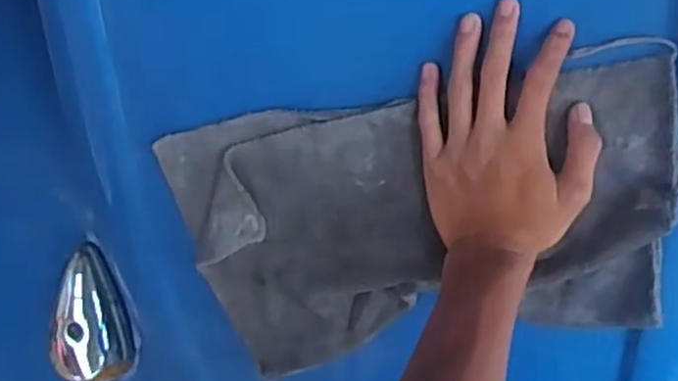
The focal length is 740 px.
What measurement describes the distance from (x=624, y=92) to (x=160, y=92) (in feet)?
1.11

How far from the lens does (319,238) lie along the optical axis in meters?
0.55

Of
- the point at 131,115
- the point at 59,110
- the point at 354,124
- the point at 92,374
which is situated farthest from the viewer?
the point at 92,374

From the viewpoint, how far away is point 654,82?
1.537 ft

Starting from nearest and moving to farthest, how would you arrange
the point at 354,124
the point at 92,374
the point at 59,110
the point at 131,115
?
the point at 354,124, the point at 131,115, the point at 59,110, the point at 92,374

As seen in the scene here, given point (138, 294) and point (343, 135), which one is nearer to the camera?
point (343, 135)

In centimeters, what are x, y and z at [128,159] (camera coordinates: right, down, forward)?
(-16.7, -2.5, 59.3)

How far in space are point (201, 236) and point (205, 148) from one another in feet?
0.23

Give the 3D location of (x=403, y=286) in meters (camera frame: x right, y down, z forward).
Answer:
(0.047, 0.070, 0.538)

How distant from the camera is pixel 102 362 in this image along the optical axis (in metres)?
0.73

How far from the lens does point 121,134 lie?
58.4cm

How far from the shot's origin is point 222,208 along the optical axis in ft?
1.85

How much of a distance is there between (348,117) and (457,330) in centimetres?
16.8

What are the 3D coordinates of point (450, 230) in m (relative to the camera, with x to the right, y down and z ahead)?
(0.076, 0.027, 0.504)

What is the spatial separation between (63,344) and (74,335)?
0.02 meters

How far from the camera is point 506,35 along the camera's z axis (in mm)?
470

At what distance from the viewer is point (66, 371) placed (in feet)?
2.41

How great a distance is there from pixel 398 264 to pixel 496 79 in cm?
14.9

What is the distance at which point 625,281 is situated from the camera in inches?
20.15

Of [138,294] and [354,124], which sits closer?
[354,124]

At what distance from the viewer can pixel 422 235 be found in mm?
518

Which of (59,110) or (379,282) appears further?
(59,110)
